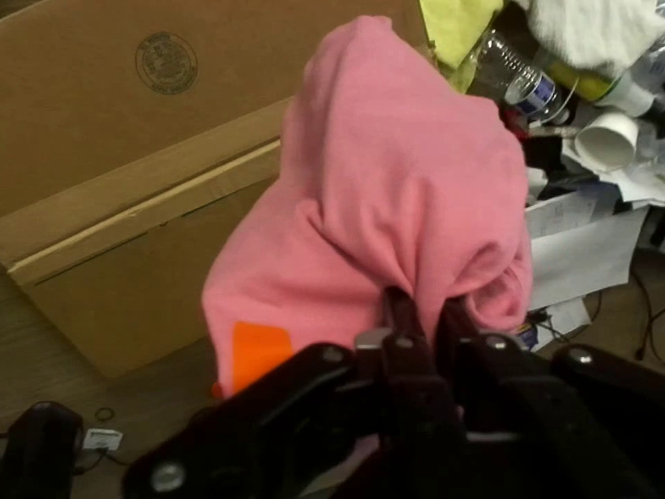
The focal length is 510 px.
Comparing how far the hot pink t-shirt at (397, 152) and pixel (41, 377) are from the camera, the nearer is the hot pink t-shirt at (397, 152).
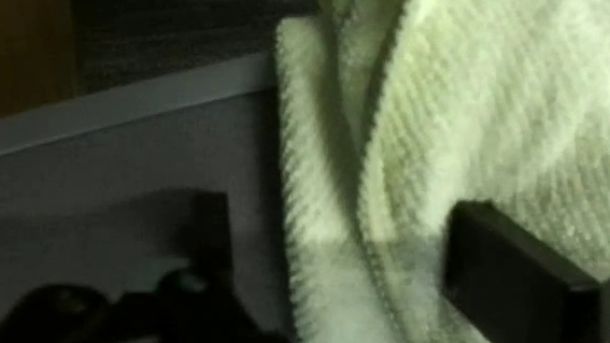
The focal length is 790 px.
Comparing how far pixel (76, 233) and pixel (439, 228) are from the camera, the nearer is pixel (439, 228).
